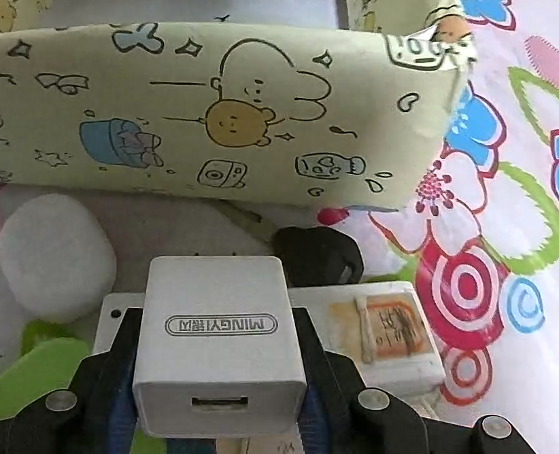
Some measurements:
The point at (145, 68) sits nine centimetres from the camera.
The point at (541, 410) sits sixteen centimetres from the camera.
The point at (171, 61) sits nine centimetres from the camera.
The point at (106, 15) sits twenty centimetres from the camera.
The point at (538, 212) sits twenty centimetres from the camera.
